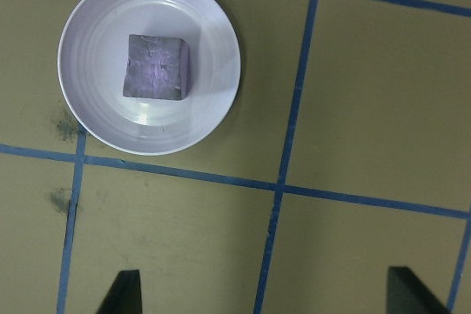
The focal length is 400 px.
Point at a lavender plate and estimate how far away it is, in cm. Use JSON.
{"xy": [201, 110], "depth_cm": 46.6}
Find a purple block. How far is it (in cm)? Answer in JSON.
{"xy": [156, 67], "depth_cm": 40.4}
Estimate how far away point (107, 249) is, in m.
0.492
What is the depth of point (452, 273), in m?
0.505
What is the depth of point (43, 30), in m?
0.460
